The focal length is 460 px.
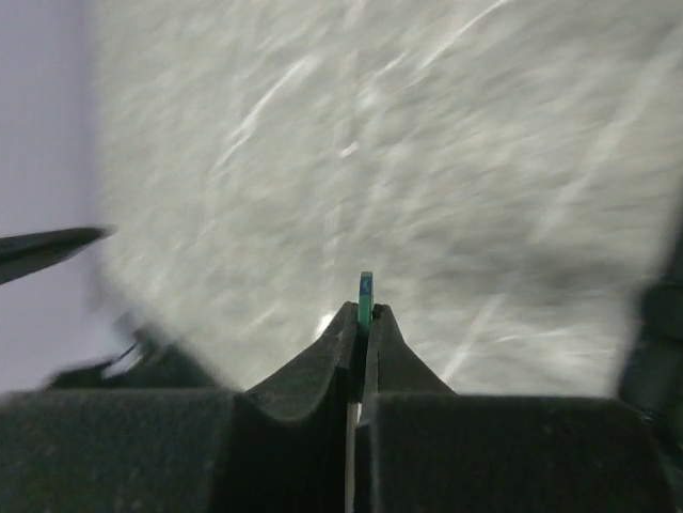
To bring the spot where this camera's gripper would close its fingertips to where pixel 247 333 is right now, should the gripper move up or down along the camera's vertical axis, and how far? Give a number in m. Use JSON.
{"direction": "down", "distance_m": 0.055}

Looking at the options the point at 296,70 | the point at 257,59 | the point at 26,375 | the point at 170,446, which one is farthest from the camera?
the point at 26,375

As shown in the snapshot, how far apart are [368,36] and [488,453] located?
11.72 inches

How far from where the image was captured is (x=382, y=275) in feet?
1.000

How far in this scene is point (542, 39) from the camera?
20.7 cm

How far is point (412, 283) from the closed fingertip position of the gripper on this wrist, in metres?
0.142

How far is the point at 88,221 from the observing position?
2.388ft

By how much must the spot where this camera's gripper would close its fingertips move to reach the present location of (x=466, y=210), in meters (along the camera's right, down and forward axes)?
(0.061, -0.044, 0.101)

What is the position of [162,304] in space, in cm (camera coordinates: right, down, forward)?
(-21.7, 5.8, 59.0)

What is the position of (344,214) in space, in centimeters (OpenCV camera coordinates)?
(0.3, -2.9, 32.4)

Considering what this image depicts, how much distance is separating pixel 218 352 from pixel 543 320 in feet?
1.194

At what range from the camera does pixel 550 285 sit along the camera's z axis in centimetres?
22.0

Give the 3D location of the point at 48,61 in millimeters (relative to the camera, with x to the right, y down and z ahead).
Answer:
(-384, -257, 642)

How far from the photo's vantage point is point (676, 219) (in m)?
0.175

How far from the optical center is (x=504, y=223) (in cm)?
23.4

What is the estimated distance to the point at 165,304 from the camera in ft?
1.910

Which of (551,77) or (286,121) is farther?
(286,121)

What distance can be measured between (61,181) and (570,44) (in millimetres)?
701

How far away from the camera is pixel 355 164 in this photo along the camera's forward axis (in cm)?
30.9

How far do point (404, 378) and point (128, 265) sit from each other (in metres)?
0.653

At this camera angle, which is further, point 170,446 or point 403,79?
point 403,79

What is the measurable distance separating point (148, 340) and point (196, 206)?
0.749 feet

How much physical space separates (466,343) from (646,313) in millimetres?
105

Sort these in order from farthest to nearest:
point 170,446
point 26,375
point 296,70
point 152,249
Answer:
point 26,375 > point 152,249 > point 296,70 > point 170,446

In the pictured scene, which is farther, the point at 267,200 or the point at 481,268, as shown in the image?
the point at 267,200

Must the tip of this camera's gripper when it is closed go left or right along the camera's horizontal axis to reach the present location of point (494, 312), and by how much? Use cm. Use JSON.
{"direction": "right", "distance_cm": 7.5}

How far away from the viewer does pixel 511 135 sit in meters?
0.225
